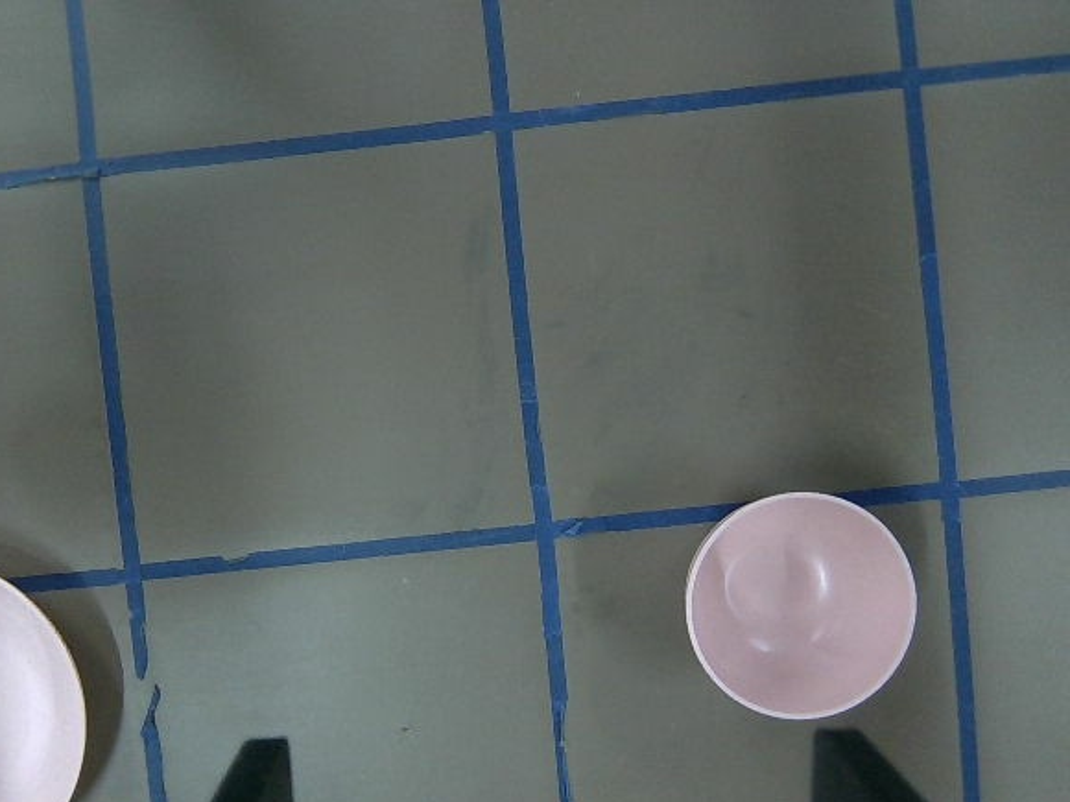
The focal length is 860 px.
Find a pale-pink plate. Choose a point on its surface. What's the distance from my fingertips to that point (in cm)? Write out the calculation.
Where the fingertips would meet: pixel (547, 754), depth ≈ 16.0 cm
Pale-pink plate: pixel (801, 603), depth ≈ 49.4 cm
Ahead = object depth - fingertip depth = 49.4 - 16.0 = 33.4 cm
Right of the fingertips ≈ 17.2 cm
Down from the fingertips ≈ 3.4 cm
Distance = √(ahead² + right² + down²) = √(33.4² + 17.2² + 3.4²) = 37.7 cm
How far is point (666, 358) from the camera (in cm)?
49.3
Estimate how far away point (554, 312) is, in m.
0.494
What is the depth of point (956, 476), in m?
0.493
